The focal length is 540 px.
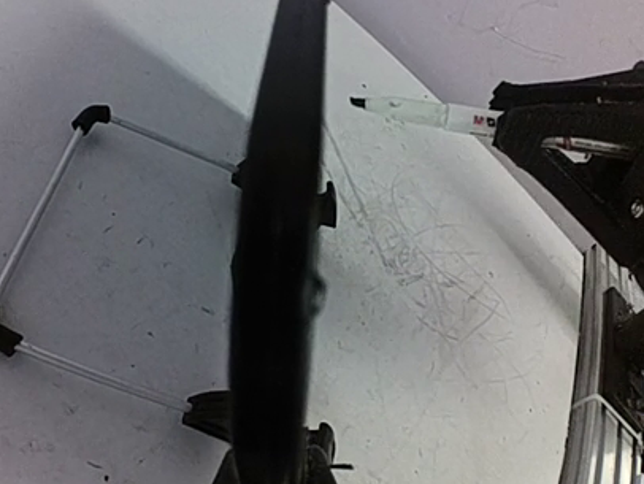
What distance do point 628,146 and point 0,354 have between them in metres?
0.26

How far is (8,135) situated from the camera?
0.25 metres

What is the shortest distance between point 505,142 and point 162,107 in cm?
24.1

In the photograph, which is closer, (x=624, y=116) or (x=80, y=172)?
(x=624, y=116)

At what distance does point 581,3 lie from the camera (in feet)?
1.81

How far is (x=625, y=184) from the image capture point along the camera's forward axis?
0.584ft

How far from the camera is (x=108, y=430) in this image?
20.6 centimetres

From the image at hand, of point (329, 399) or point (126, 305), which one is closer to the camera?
point (126, 305)

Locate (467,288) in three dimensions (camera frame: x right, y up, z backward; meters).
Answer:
(0.119, -0.039, -0.434)

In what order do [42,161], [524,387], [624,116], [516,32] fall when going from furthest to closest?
[516,32]
[524,387]
[42,161]
[624,116]

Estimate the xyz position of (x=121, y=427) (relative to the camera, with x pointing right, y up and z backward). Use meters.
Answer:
(-0.084, -0.081, -0.211)

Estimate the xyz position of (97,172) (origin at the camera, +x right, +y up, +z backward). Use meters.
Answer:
(-0.123, 0.037, -0.278)

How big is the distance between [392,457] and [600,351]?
1.023 ft

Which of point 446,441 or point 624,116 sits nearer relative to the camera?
point 624,116

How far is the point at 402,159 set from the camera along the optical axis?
0.49 m

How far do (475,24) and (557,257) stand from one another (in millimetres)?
299

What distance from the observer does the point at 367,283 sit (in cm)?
36.1

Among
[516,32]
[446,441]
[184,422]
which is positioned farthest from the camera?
[516,32]

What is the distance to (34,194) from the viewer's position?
0.24m

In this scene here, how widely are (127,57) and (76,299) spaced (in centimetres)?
19.6

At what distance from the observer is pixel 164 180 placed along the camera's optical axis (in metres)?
0.30

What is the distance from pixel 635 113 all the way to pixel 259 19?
410 mm

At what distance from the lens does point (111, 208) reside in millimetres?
271
